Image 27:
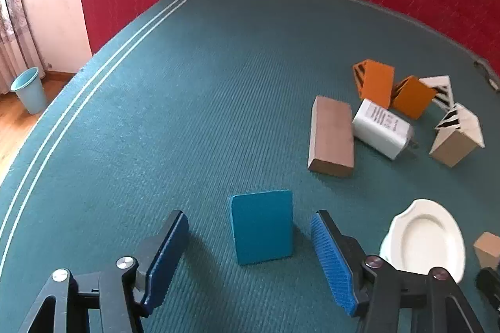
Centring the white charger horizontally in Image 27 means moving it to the left.
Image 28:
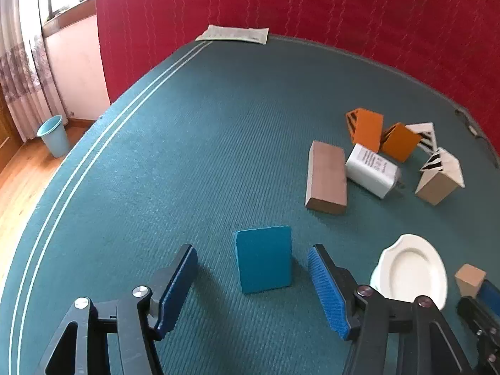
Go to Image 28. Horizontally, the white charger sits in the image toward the right.
